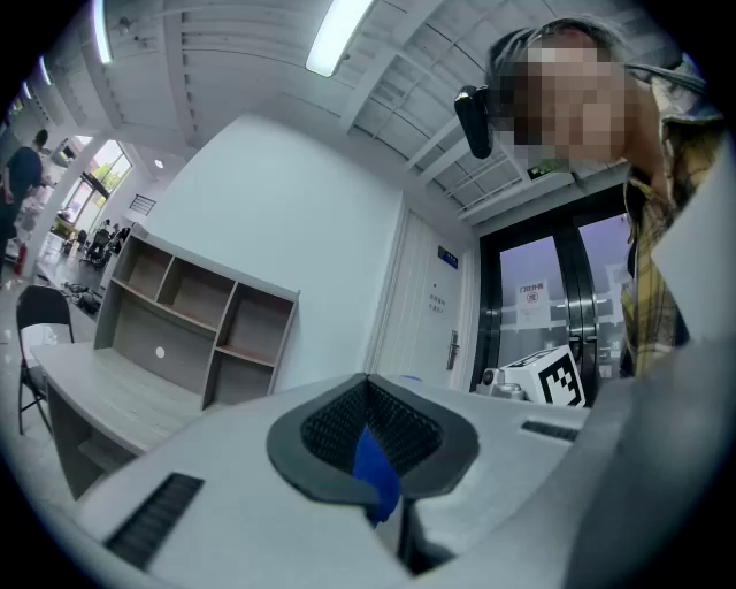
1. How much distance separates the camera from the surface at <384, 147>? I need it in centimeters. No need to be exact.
136
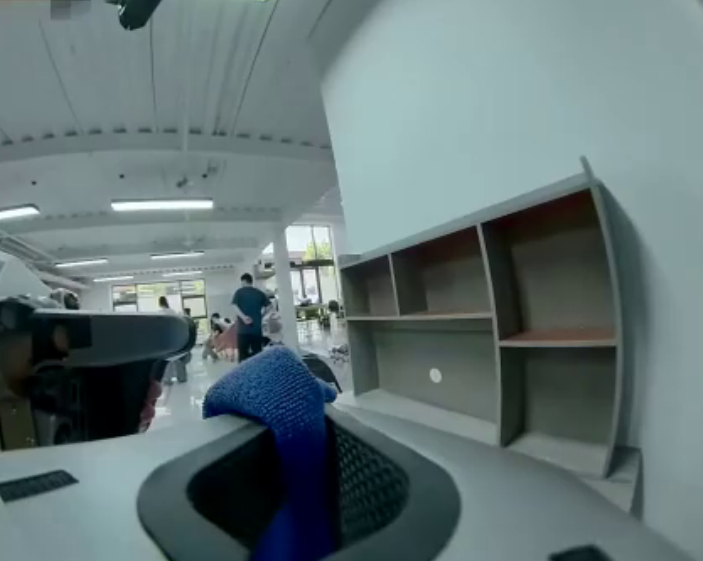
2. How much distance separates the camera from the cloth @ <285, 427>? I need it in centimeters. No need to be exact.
9
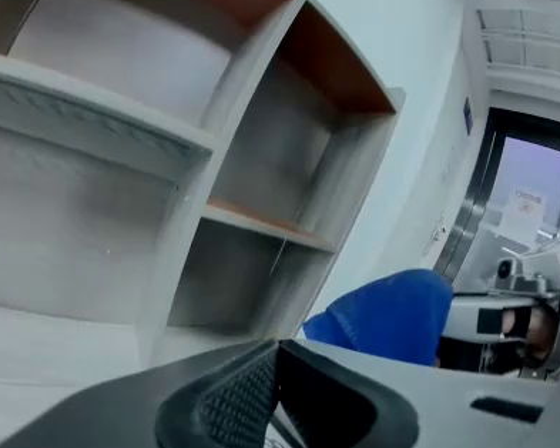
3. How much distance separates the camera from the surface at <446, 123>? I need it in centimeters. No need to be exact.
90
